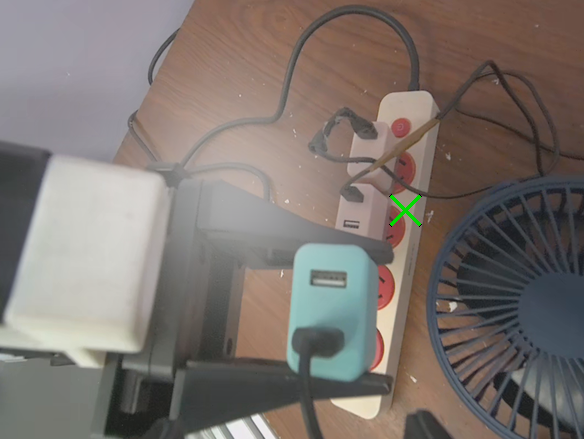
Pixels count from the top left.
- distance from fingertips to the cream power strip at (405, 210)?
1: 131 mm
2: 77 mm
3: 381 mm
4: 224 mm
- 4
